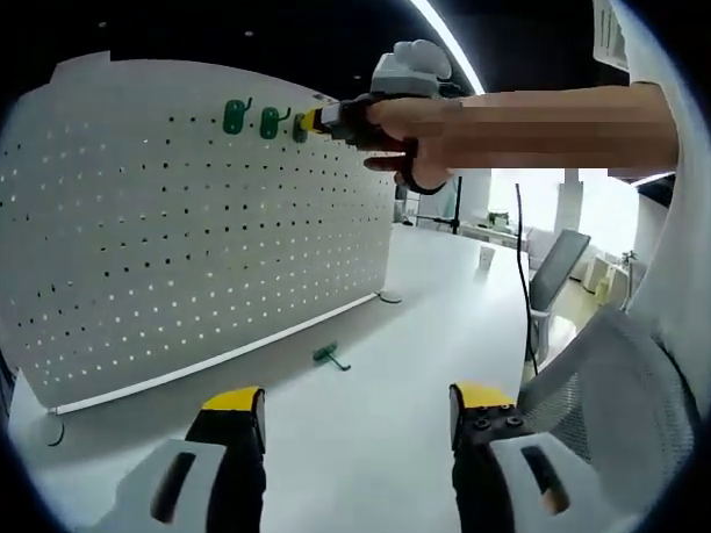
Operator: Estimate, in the real 3D scene, the distance from the upright white pegboard seen at (155, 246) to the spare green hook seen at (327, 357).
Robot: 10.6 inches
Operator: Estimate, in the real 3D scene, the distance from the surface at (378, 155) to the surface at (429, 345).
Robot: 14.4 inches
Operator: Estimate, in the real 3D scene, the distance from the surface at (455, 276) to the surface at (423, 201).
Robot: 173.4 inches
Operator: Estimate, in the real 3D scene, the distance from the surface at (397, 256) to the surface at (301, 346).
Robot: 27.0 inches
Operator: Let me know the depth of the surface at (301, 346).
Robot: 14.1 inches
Operator: What's the depth to the upright white pegboard seen at (155, 246)?
Robot: 7.7 inches
